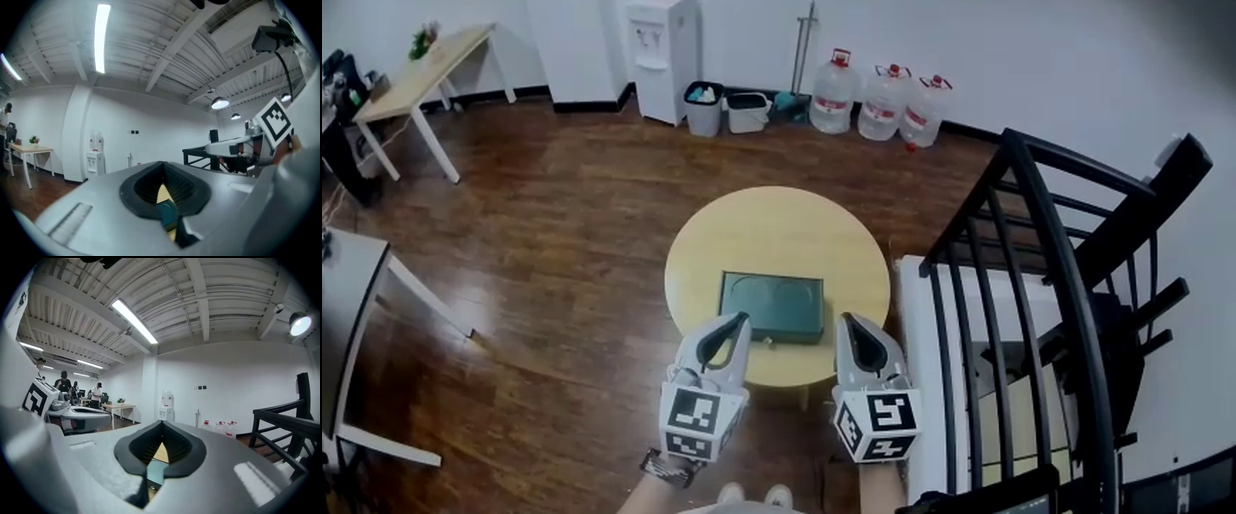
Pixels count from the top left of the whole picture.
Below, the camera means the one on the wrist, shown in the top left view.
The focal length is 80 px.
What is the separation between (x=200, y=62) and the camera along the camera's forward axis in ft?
4.311

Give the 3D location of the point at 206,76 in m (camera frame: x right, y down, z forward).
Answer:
(1.302, -1.488, 1.734)

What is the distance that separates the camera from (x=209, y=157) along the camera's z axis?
26.31 inches

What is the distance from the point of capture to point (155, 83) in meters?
2.127

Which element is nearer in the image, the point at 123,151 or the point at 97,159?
the point at 97,159

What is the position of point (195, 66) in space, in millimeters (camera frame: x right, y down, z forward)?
(853, -1528, 1449)

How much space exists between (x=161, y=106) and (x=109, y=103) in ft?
4.939

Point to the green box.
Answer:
(167, 213)

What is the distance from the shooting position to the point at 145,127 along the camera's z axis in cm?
203.8

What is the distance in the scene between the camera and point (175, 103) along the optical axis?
2672 millimetres

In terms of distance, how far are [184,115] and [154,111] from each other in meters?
1.255

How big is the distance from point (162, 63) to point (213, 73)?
1510 mm

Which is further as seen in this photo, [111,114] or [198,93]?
[198,93]

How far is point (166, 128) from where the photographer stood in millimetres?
2334

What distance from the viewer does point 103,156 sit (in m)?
1.440

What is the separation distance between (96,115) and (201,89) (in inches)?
126.74

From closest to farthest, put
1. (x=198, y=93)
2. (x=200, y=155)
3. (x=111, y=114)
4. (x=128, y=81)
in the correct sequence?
1. (x=200, y=155)
2. (x=111, y=114)
3. (x=128, y=81)
4. (x=198, y=93)

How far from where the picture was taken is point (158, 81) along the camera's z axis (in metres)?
2.025
